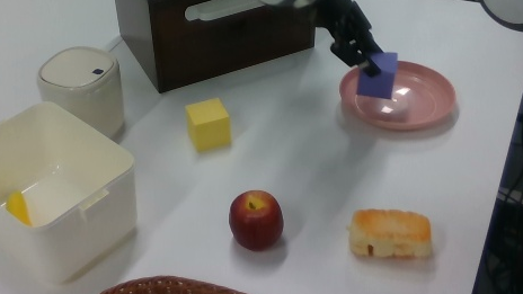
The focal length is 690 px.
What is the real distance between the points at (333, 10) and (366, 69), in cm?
12.4
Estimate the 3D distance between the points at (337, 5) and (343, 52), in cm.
7.8
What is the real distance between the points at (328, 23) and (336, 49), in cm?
4.5
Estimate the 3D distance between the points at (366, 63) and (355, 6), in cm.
11.2
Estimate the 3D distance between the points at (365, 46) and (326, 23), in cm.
12.1
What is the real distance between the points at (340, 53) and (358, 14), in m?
0.117
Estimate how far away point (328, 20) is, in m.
1.128
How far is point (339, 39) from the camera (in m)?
1.125
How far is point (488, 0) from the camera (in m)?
0.691
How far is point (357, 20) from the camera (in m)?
1.175
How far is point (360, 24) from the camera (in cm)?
117.5
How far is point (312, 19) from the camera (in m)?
1.143
